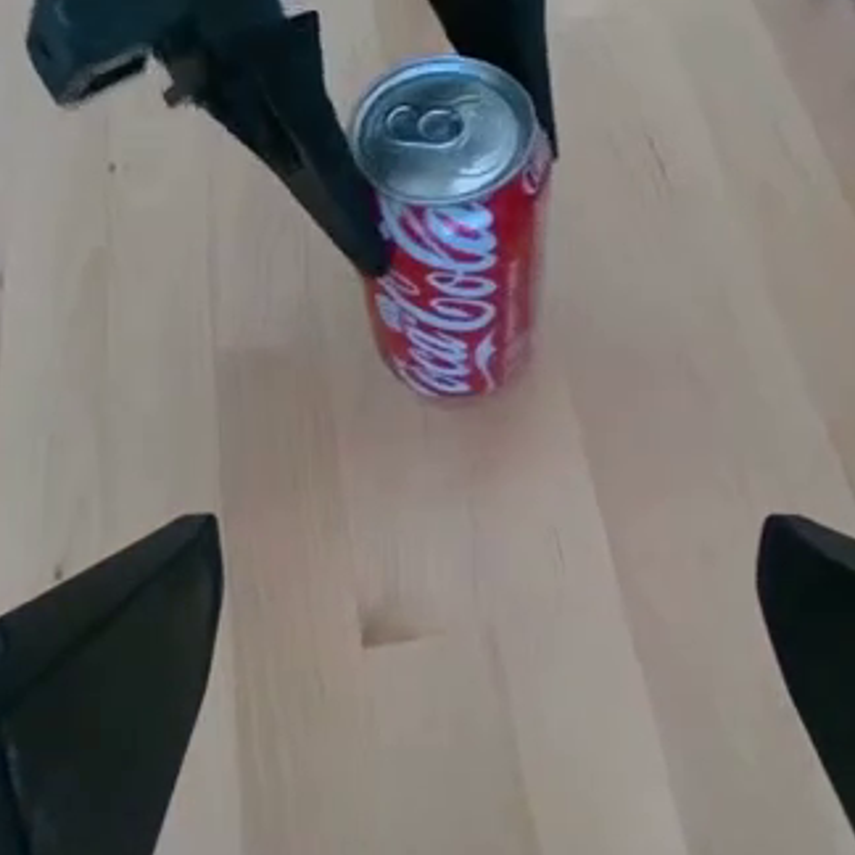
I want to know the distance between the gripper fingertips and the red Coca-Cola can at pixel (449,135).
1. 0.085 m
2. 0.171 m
2
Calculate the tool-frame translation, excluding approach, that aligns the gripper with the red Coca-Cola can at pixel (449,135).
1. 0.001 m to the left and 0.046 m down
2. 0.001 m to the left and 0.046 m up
2
